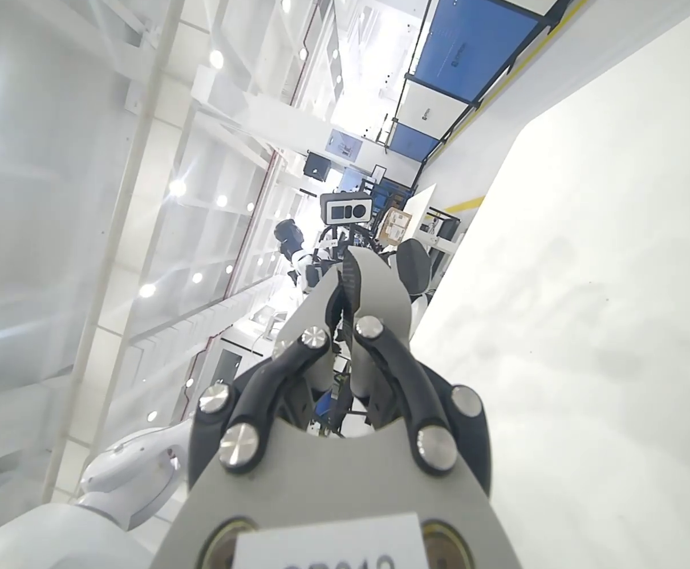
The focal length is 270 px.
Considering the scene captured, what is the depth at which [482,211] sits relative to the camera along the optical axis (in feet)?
1.768

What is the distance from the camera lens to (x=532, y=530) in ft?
0.736

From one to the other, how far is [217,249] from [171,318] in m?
1.452

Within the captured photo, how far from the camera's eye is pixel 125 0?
233.1cm

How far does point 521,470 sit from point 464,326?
220 millimetres

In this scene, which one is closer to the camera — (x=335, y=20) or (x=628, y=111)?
(x=628, y=111)

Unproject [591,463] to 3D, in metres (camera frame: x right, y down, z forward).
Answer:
(0.190, 0.137, 0.203)

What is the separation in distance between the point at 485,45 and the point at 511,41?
23.4cm

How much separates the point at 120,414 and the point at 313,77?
6652 millimetres

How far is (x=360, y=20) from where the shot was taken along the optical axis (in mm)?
4467

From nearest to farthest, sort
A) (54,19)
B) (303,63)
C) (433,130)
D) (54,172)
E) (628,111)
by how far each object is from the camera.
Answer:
(628,111) < (54,19) < (54,172) < (433,130) < (303,63)

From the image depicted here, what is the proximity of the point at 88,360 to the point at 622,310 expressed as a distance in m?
4.618

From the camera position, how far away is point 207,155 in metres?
3.753

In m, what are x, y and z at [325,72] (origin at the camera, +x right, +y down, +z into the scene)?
(-0.345, -4.212, 4.816)

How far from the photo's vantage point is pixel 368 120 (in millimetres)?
4926

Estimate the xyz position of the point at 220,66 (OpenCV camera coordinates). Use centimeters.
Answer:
(-161.4, -287.8, 320.6)

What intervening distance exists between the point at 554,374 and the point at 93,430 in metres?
4.898

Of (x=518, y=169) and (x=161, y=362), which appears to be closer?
(x=518, y=169)

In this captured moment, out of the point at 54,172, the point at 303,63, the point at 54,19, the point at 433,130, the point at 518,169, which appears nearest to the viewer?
the point at 518,169

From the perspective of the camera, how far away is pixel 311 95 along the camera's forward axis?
15.777 feet

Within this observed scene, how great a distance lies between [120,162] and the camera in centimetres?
291.6

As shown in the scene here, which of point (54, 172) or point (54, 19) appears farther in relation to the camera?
point (54, 172)

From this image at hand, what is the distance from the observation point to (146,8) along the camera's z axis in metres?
2.507
